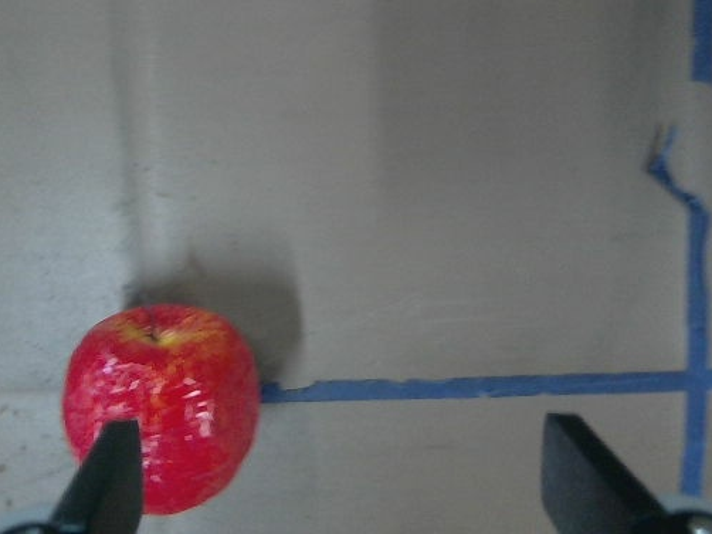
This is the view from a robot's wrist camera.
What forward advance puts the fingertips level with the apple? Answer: approximately 7.8 cm
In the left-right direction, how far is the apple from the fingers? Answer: 5.5 cm left
